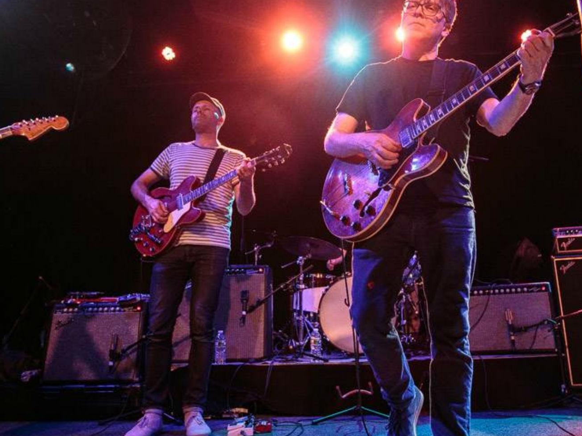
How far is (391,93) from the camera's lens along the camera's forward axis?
273 centimetres

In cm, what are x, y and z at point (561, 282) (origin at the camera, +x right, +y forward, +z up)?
(301, 550, -71)

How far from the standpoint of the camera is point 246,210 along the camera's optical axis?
4617 mm

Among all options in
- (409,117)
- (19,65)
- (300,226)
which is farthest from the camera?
(300,226)

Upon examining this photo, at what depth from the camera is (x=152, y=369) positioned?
4.18 meters

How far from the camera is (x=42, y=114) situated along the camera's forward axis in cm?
719

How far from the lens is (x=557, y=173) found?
779 centimetres

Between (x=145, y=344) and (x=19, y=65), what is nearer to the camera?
(x=145, y=344)

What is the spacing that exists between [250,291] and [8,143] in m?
4.43

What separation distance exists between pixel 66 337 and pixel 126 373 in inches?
30.2

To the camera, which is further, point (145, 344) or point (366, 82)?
point (145, 344)

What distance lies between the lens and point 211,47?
8109 mm

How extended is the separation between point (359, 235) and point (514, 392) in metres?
3.37

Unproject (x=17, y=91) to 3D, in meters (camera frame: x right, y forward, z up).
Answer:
(-3.88, 6.90, 1.80)

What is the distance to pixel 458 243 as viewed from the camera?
2.35 meters

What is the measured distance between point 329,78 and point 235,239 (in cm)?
323

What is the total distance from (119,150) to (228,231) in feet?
15.2

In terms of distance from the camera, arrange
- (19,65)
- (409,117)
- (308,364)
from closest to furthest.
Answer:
(409,117) < (308,364) < (19,65)

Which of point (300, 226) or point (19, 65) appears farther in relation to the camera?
point (300, 226)

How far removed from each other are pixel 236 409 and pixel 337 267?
127 inches

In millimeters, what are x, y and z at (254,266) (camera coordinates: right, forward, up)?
(-412, 5521, -532)

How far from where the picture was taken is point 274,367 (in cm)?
497

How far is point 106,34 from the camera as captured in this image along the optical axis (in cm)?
733
